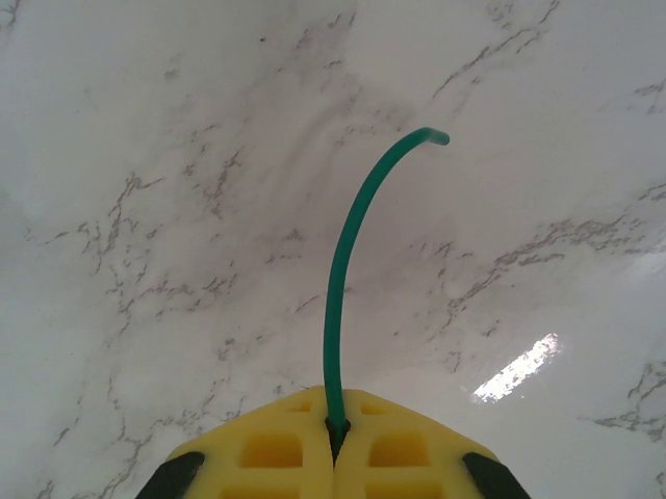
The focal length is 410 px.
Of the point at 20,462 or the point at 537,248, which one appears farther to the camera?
the point at 20,462

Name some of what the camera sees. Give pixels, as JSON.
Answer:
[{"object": "green cable", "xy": [338, 271]}]

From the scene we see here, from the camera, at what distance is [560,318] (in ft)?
0.397

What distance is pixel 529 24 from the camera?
0.379 ft

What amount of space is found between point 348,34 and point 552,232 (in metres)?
0.084

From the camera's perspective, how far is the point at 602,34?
0.373ft

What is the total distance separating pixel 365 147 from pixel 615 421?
0.111 meters

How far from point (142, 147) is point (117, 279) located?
44 millimetres

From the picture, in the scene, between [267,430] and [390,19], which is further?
[390,19]

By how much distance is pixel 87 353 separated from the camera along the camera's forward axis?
13.9 cm

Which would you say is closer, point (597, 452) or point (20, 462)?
point (597, 452)

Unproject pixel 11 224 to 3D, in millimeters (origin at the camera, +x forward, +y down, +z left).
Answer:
(138, -10, 109)

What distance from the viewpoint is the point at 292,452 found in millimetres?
73

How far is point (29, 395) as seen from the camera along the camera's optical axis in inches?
5.61

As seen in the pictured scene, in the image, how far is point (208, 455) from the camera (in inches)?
2.51

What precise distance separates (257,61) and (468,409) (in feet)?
0.410

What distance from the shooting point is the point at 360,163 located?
0.124 meters

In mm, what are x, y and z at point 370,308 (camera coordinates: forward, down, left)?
(127, 17, -12)
